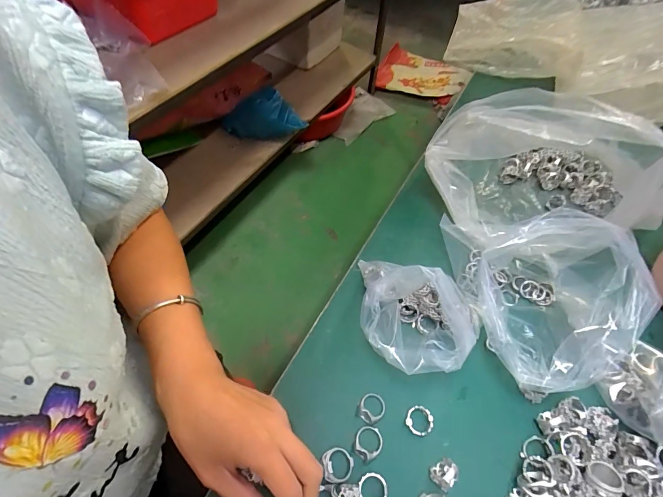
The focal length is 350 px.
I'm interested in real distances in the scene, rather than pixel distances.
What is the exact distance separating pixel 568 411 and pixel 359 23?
1927mm

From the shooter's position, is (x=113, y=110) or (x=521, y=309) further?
(x=521, y=309)

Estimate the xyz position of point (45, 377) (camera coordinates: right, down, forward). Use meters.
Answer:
(-0.133, 0.060, 0.163)

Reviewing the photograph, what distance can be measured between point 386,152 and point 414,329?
1.199 metres

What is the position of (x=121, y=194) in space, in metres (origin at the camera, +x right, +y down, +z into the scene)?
(-0.138, -0.035, 0.230)

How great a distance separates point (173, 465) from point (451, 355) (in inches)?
12.66

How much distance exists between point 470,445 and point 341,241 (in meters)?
0.989

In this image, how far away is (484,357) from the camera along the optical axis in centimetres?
35.6

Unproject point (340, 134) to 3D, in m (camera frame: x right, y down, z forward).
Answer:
(0.037, -0.481, 1.484)

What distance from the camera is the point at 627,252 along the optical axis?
0.301m

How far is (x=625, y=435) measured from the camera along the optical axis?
1.016 feet

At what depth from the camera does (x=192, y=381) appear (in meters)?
0.253

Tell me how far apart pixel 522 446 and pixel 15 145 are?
1.370 ft

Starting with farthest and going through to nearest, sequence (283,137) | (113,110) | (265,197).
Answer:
(265,197)
(283,137)
(113,110)

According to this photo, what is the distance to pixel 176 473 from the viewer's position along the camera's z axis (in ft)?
1.242

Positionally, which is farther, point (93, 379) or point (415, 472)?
point (415, 472)

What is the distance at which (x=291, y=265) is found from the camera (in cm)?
118.0

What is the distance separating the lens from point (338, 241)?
1270 mm

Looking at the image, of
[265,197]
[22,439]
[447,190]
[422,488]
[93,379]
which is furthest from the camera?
[265,197]

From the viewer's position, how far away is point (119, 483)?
246 mm

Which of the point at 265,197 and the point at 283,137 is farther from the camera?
the point at 265,197

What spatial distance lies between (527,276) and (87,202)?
42.3 cm

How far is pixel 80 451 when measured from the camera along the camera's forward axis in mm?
182
